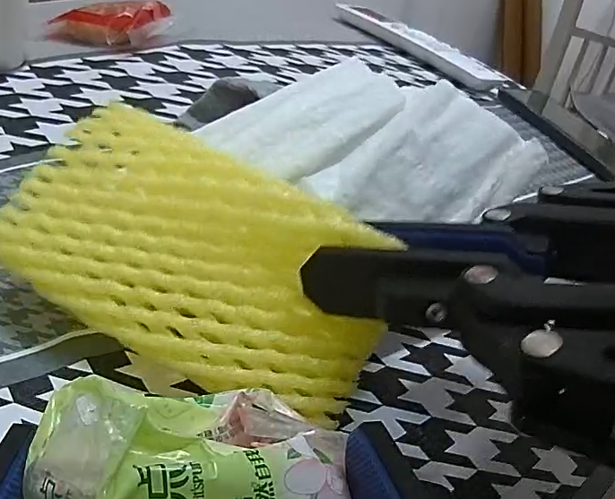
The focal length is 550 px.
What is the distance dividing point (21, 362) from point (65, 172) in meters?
0.06

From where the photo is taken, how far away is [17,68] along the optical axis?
0.978 feet

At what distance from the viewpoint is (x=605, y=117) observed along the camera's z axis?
1469mm

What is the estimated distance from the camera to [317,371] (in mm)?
146

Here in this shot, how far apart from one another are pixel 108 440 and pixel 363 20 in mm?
515

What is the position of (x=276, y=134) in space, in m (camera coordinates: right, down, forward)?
(-0.010, -0.040, 0.190)

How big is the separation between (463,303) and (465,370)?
0.08m

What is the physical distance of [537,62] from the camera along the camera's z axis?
7.384ft

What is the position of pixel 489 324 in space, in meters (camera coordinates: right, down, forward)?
(0.038, 0.015, 0.108)

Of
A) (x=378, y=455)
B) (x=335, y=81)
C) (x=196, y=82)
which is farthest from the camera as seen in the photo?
(x=196, y=82)

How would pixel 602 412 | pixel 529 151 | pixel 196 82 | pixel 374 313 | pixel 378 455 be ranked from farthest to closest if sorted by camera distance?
1. pixel 196 82
2. pixel 529 151
3. pixel 374 313
4. pixel 378 455
5. pixel 602 412

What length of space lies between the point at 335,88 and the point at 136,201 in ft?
0.29

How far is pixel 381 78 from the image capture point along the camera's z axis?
0.20m

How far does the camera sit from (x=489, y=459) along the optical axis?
159mm

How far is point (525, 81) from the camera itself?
229.8 centimetres

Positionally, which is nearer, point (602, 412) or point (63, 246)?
point (602, 412)

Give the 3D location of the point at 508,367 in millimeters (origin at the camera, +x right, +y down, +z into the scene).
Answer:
(38, 21, 96)

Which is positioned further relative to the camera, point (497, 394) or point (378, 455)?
point (497, 394)

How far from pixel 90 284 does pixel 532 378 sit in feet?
0.37

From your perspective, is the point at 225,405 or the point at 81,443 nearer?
the point at 81,443

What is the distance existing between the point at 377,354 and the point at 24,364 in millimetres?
113

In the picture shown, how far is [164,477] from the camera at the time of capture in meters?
0.09

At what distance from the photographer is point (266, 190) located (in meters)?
0.15
